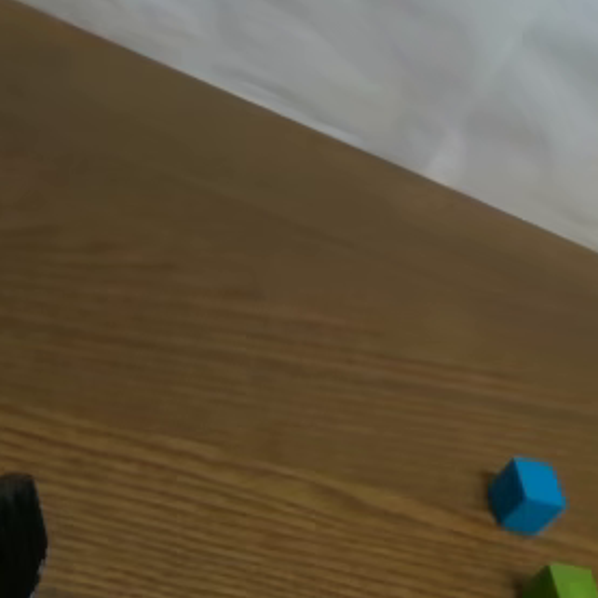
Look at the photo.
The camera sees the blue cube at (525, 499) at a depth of 14 in.
